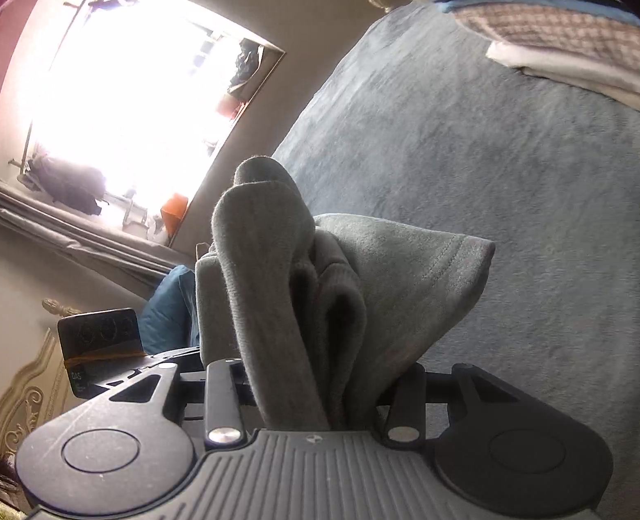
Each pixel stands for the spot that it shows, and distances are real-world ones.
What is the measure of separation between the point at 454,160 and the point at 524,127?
0.305 ft

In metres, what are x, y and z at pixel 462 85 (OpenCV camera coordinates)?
(0.195, -0.242, 0.340)

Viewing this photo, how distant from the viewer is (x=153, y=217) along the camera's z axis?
2.02 meters

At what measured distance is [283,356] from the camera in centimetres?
7.1

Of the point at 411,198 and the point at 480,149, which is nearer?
the point at 480,149

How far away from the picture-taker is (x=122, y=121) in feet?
6.07

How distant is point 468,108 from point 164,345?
1066 millimetres

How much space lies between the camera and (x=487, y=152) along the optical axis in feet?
0.90

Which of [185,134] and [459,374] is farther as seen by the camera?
[185,134]

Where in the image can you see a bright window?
(125, 99)

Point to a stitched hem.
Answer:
[452, 263]

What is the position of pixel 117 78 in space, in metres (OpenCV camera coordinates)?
(-1.497, -1.389, 1.631)

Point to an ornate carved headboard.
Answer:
(26, 390)

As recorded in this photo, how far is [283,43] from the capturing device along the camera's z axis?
1.27 m

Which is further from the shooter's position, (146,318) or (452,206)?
(146,318)

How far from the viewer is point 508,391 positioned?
6.6 cm

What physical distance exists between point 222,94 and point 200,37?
557mm

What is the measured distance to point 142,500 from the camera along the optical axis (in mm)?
33

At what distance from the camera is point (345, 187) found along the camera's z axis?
490 mm

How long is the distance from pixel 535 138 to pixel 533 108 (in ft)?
0.15
